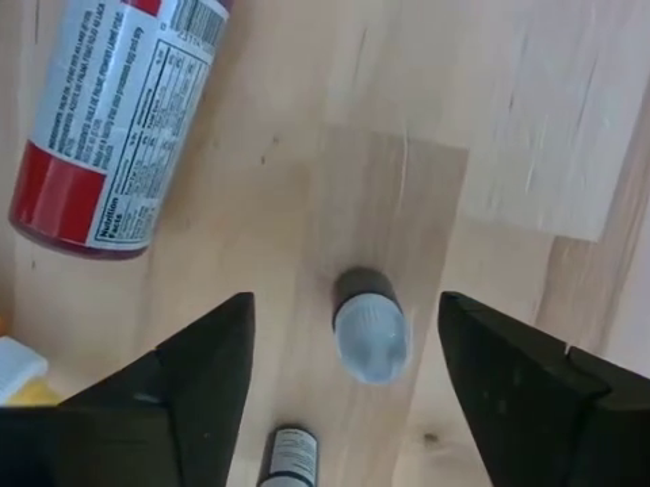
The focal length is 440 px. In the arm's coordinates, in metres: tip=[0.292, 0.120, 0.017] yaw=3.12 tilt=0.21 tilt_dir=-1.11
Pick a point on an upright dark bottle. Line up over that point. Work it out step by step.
Upright dark bottle: pixel (367, 332)
Going straight down, the gripper lands at: (357, 316)
Error right in the picture ≈ 0.002 m
Error up in the picture ≈ -0.001 m
Picture right, in the arm's axes = (cos(yaw), sin(yaw)) = (cos(3.12), sin(3.12)) = (-1.000, 0.022)
Picture up, in the arm's axes = (-sin(yaw), cos(yaw)) = (-0.022, -1.000)
Move = error right × picture right + error up × picture up = 0.002 × (-1.000, 0.022) + (-0.001) × (-0.022, -1.000) = (-0.002, 0.001) m
Goal = tip + move = (0.292, 0.120) + (-0.002, 0.001) = (0.290, 0.121) m
Length of the move = √((-0.002)² + 0.001²) = 0.002 m
Lined up before the move (within 0.02 m)? 0.002 < 0.02, so yes
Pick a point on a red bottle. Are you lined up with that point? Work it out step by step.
Red bottle: pixel (115, 129)
Going straight down, the gripper lands at: (357, 316)
Error right in the picture ≈ -0.055 m
Error up in the picture ≈ 0.044 m
Picture right, in the arm's axes = (cos(yaw), sin(yaw)) = (cos(3.12), sin(3.12)) = (-1.000, 0.022)
Picture up, in the arm's axes = (-sin(yaw), cos(yaw)) = (-0.022, -1.000)
Move = error right × picture right + error up × picture up = -0.055 × (-1.000, 0.022) + 0.044 × (-0.022, -1.000) = (0.054, -0.045) m
Goal = tip + move = (0.292, 0.120) + (0.054, -0.045) = (0.346, 0.075) m
Length of the move = √(0.054² + (-0.045)²) = 0.070 m
Lined up (within 0.02 m)? 0.070 ≥ 0.02, so no
